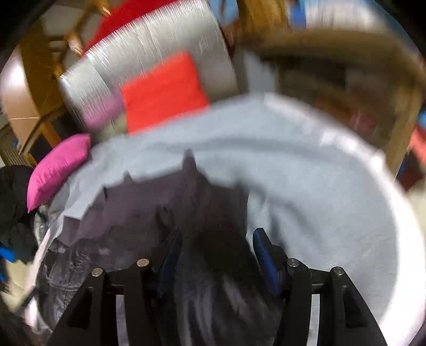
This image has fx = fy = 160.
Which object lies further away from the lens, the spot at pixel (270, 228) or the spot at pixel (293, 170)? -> spot at pixel (293, 170)
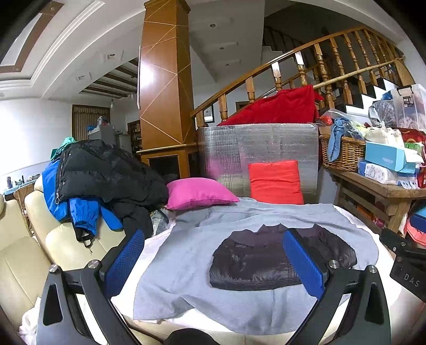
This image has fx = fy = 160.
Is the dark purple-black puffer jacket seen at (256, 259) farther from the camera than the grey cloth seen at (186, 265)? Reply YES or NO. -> NO
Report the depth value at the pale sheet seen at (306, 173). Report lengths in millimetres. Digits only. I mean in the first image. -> 231
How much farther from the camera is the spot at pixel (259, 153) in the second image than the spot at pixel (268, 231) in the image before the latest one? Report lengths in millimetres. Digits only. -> 1064
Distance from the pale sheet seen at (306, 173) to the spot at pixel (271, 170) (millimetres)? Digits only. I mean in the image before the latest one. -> 60
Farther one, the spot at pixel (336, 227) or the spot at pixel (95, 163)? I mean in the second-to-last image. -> spot at pixel (95, 163)
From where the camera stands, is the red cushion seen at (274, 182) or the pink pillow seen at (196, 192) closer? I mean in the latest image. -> pink pillow
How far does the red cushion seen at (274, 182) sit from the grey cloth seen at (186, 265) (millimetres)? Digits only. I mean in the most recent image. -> 874
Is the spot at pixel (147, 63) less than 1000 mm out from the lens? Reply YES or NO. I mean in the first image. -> YES
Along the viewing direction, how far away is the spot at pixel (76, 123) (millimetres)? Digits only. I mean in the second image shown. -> 2953
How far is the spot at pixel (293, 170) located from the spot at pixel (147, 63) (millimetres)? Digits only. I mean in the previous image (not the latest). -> 857
